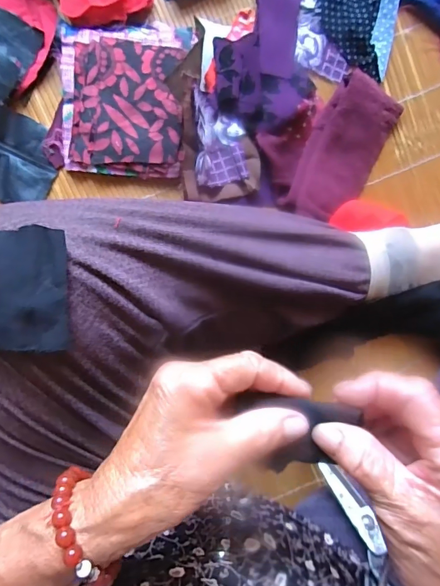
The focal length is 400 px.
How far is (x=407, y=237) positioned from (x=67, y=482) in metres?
0.33

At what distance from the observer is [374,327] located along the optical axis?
0.39 meters

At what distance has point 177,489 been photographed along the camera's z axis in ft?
0.59

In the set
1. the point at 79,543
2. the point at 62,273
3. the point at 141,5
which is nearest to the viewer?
the point at 79,543

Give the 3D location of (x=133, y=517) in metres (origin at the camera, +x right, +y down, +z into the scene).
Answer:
(-0.037, 0.096, 0.174)

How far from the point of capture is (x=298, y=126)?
0.39 m

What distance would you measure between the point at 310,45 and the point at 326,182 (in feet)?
0.42

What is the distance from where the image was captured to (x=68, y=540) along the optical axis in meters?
0.17

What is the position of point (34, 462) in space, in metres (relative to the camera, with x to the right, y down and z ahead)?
(-0.120, 0.110, 0.267)

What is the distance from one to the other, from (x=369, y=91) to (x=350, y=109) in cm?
2.4

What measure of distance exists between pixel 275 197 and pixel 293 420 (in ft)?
0.78

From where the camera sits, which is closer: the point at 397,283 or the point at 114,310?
the point at 114,310

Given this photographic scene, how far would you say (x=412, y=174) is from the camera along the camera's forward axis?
1.359 ft

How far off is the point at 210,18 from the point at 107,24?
9.4 centimetres

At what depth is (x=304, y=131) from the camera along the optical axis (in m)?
0.39

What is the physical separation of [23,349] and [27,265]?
0.150 feet

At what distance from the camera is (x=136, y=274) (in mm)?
245

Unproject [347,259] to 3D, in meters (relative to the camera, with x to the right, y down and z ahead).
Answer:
(0.108, -0.028, 0.338)

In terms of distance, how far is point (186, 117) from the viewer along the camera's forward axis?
0.34 meters

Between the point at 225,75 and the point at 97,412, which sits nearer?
the point at 97,412

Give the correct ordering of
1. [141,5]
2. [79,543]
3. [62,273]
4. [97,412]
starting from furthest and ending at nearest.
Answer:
[141,5] > [97,412] > [62,273] > [79,543]

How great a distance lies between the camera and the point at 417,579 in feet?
0.59

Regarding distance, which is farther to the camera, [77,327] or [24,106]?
[24,106]
